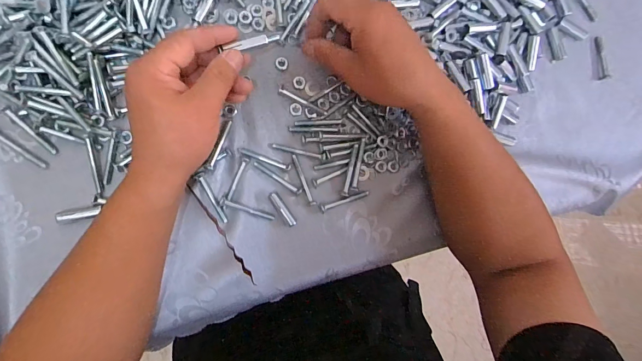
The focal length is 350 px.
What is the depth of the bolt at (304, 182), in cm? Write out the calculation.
Endpoints: (291, 154), (313, 205)
Actual size ≈ 5.8 cm
Size in the image = √((313 - 291)² + (205 - 154)²) = 56 px
Distance = focal length × actual size / size in the image = 350 × 5.8 / 56 = 36.2 cm
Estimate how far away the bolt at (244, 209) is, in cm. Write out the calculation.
Endpoints: (220, 200), (274, 218)
Actual size ≈ 5.7 cm
Size in the image = √((274 - 220)² + (218 - 200)²) = 57 px
Distance = focal length × actual size / size in the image = 350 × 5.7 / 57 = 35.0 cm
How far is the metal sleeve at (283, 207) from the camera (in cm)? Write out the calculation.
Endpoints: (270, 192), (293, 226)
Actual size ≈ 4.2 cm
Size in the image = √((293 - 270)² + (226 - 192)²) = 41 px
Distance = focal length × actual size / size in the image = 350 × 4.2 / 41 = 35.9 cm
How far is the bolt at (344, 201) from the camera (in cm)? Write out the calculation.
Endpoints: (320, 209), (369, 193)
Actual size ≈ 5.5 cm
Size in the image = √((369 - 320)² + (209 - 193)²) = 52 px
Distance = focal length × actual size / size in the image = 350 × 5.5 / 52 = 37.0 cm
